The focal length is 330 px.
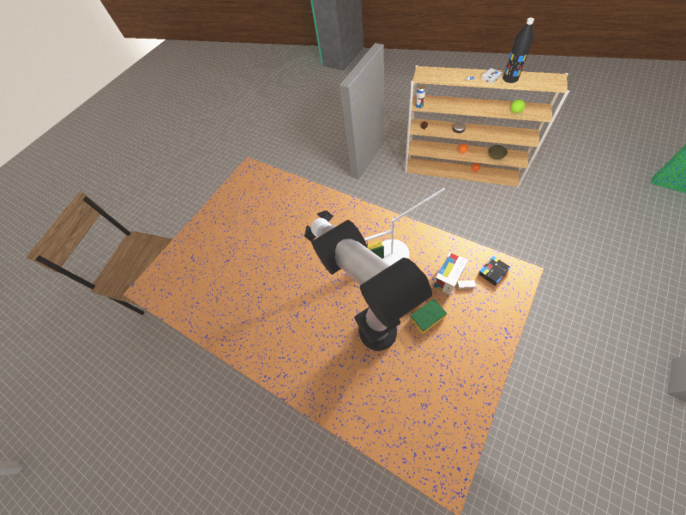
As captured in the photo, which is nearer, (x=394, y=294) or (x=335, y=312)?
(x=394, y=294)

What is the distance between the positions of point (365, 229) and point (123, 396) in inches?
75.24

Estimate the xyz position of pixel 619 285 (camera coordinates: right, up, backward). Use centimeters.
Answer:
(172.6, -17.4, -205.8)

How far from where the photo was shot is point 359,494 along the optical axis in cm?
169.3

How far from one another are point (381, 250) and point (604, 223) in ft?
6.587

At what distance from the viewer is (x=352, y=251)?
755 mm

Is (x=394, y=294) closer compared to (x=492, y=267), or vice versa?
(x=394, y=294)

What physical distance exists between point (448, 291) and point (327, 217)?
0.518 metres

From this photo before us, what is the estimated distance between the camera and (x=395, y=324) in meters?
1.018

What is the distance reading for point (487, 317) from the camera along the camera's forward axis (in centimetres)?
113.7

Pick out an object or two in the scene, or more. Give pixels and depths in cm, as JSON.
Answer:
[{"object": "sponge", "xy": [428, 316], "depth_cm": 112.2}, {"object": "box", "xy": [449, 273], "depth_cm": 114.7}]

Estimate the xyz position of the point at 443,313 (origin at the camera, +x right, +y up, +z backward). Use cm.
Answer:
(34.2, -19.1, -112.1)

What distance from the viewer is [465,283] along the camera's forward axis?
1186 mm

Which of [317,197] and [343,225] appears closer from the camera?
[343,225]

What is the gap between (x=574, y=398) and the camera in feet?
5.873

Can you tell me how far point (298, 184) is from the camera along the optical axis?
153.4 centimetres

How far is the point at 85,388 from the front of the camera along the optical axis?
2.131m

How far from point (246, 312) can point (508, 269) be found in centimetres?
97.8
